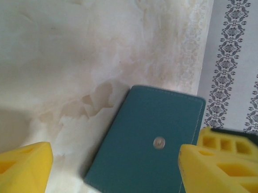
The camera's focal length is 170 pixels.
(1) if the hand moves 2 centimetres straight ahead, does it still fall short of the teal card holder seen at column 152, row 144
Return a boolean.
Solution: True
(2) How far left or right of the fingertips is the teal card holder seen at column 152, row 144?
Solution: I'd say 0.030 metres to the right.
